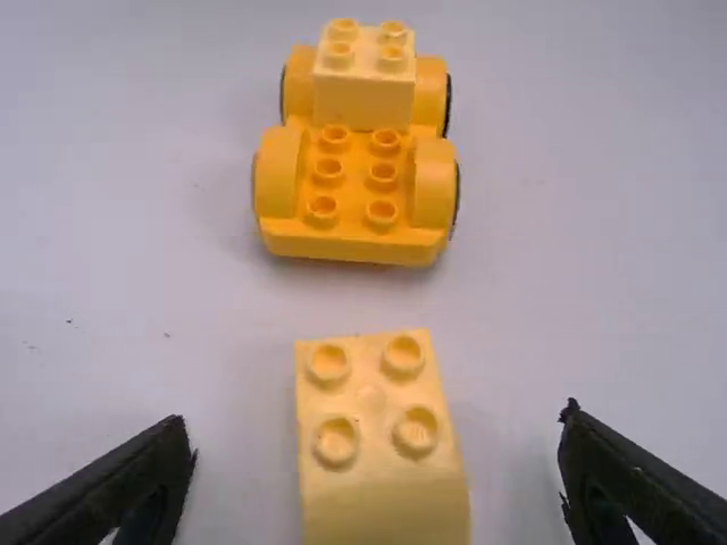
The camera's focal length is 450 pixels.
Q: To point my fingers straight at the lighter yellow block at <364, 85>, up or down in my image?
A: up
